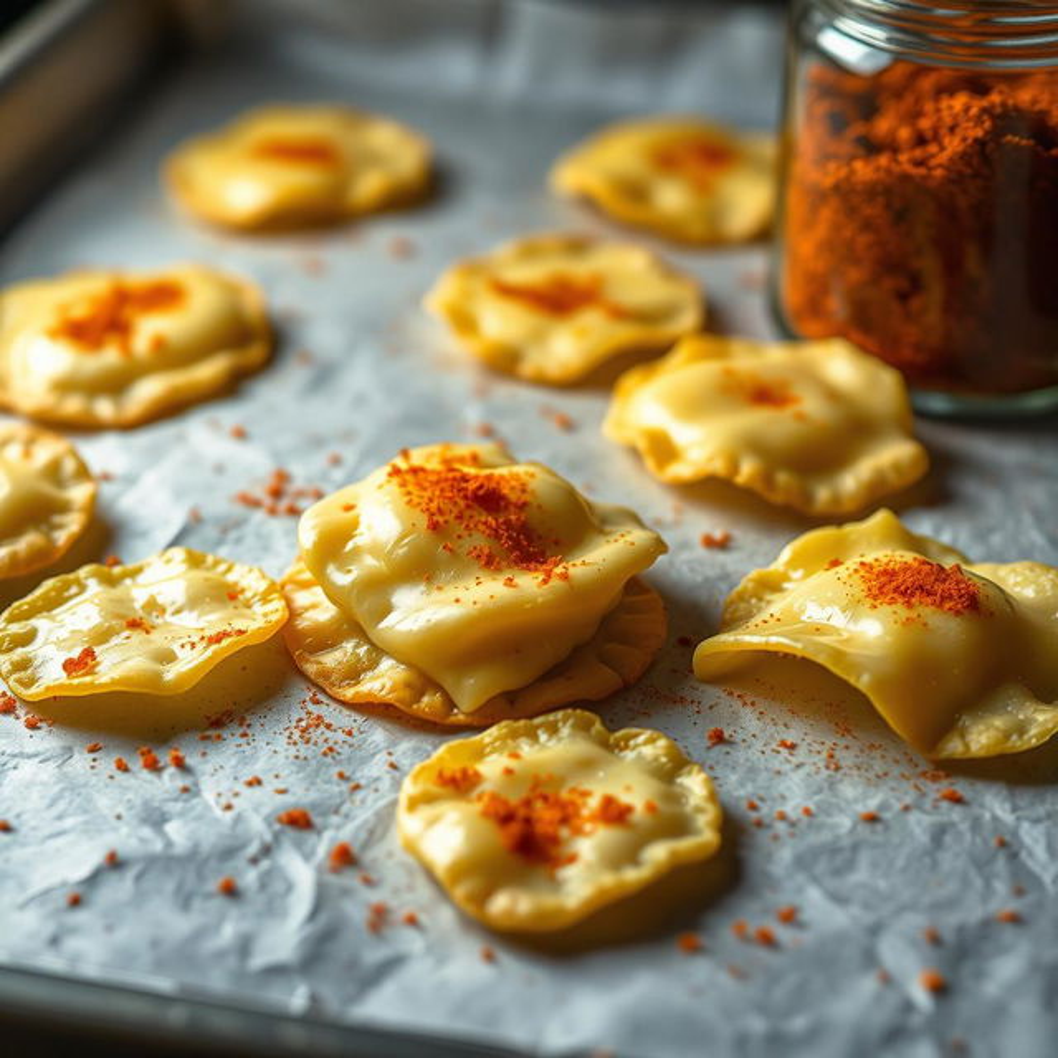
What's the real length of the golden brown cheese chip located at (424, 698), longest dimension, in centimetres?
6.1
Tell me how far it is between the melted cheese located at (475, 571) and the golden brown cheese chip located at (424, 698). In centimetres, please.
2.3
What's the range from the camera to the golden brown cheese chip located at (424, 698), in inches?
14.8
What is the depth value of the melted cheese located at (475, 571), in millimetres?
380
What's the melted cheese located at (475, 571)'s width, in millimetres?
59
